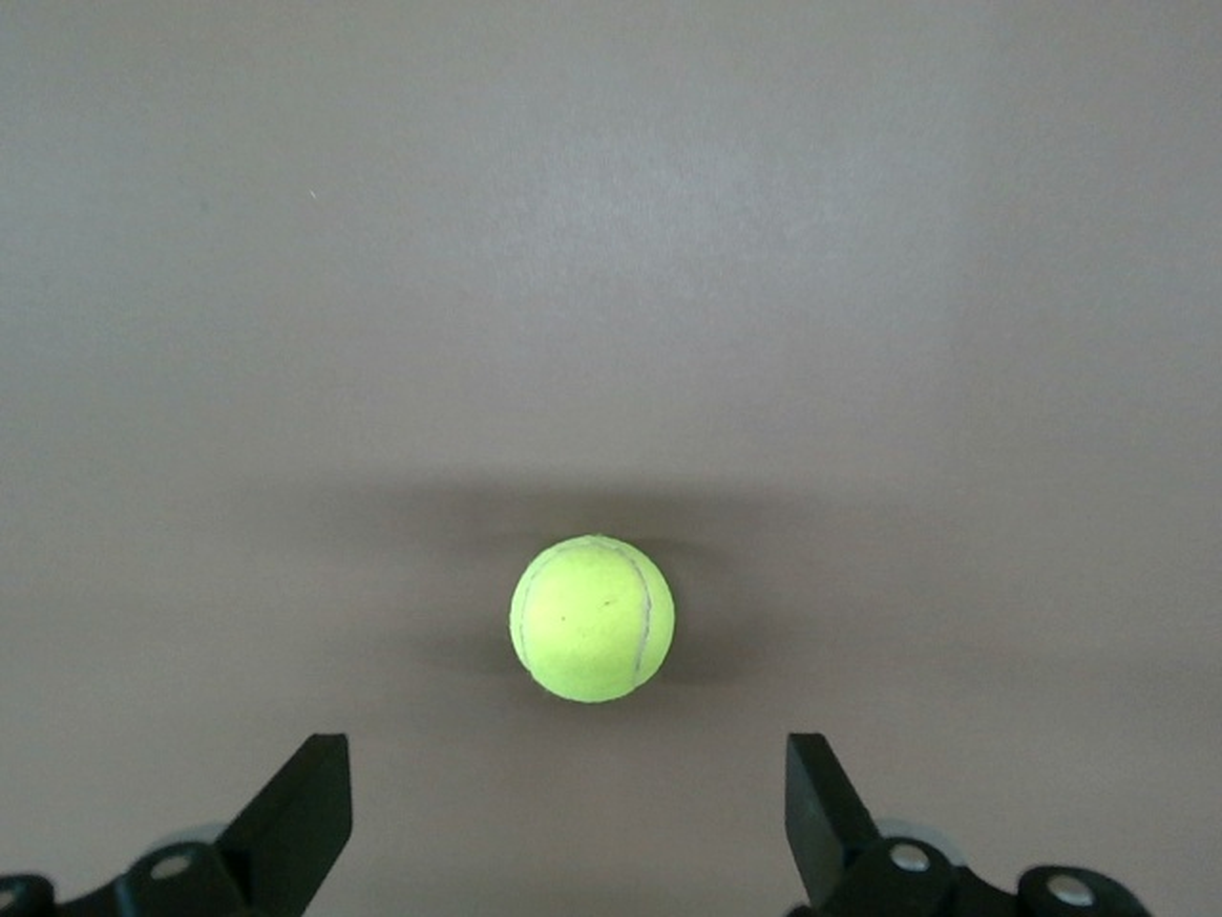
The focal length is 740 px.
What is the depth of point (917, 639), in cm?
33.4
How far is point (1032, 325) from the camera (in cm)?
31.3
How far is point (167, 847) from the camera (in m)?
0.106
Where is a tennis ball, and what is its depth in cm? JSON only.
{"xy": [592, 618], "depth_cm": 27.5}
